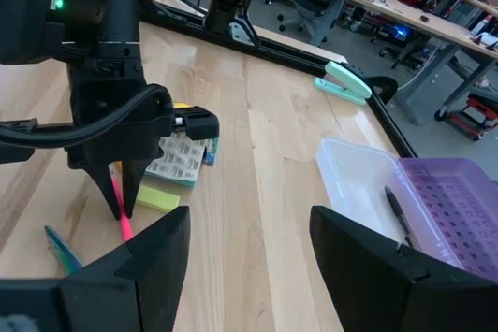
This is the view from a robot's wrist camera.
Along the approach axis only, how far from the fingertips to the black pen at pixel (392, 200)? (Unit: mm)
295
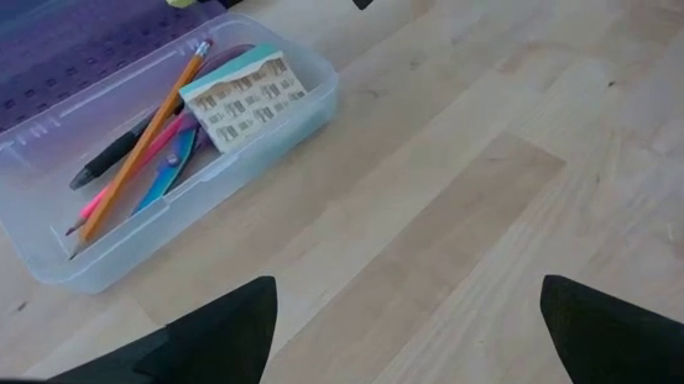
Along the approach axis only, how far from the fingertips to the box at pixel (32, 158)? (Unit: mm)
168
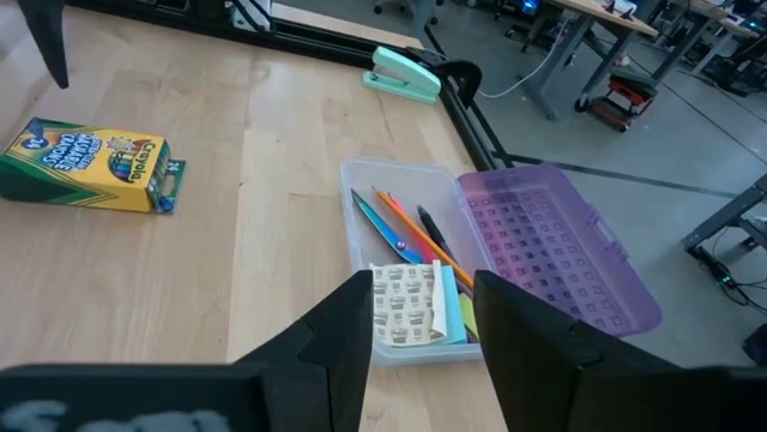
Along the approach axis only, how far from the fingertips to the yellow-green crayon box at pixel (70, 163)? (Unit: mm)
194
